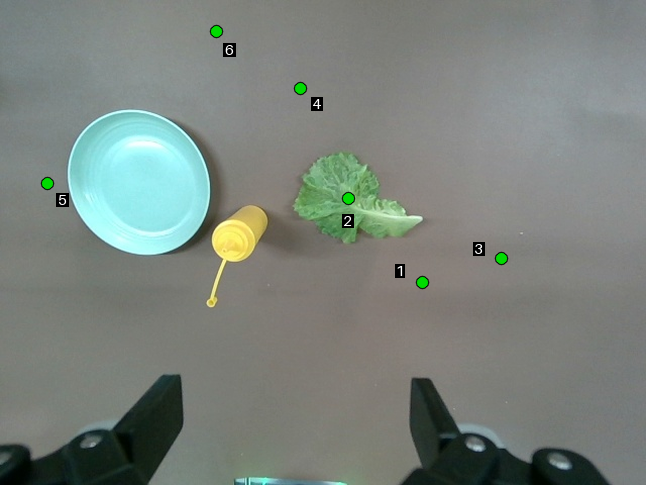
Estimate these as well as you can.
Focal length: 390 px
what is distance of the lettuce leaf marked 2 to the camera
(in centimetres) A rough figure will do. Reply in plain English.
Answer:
The lettuce leaf marked 2 sits about 54 centimeters away.
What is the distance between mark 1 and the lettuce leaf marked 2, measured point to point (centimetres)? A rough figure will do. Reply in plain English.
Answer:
Roughly 17 centimeters in a straight line.
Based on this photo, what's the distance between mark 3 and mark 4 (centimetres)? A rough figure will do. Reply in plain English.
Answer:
Around 38 centimeters, point to point.
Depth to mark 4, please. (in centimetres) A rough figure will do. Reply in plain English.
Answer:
Maybe 53 centimeters.
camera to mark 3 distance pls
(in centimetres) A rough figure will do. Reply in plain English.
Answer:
Approximately 58 centimeters.
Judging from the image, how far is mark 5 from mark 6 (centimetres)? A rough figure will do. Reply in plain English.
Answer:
approx 33 centimeters
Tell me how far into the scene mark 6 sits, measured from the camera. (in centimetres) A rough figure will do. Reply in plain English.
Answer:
51 centimeters.
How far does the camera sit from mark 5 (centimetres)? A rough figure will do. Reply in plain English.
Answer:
56 centimeters or so.
